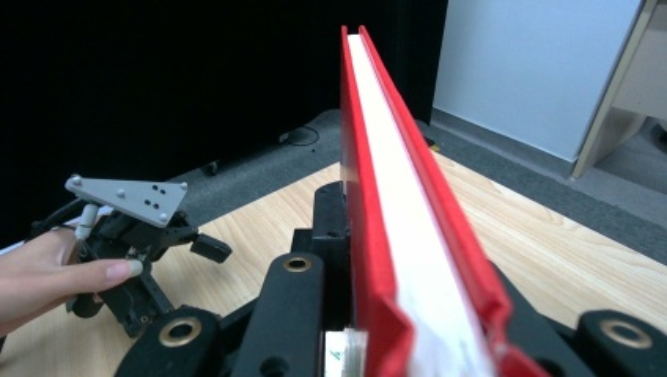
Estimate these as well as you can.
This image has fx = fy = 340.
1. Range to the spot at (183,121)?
130.6cm
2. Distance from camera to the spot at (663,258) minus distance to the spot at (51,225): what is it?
78.4cm
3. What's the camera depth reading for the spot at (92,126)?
111.1cm
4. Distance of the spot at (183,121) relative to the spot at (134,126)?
17.1cm
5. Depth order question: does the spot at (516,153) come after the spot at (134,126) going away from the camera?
yes
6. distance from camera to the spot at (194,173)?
170.5cm
